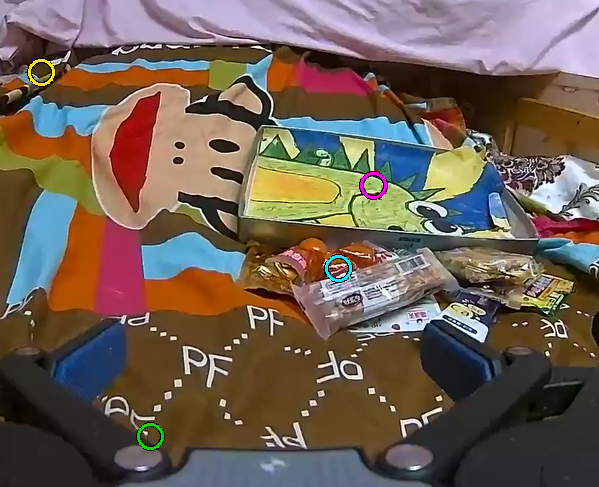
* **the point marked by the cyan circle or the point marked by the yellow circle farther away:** point marked by the yellow circle
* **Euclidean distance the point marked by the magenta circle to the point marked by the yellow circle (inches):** 25
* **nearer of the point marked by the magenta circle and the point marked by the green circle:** point marked by the green circle
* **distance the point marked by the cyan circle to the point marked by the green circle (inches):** 9
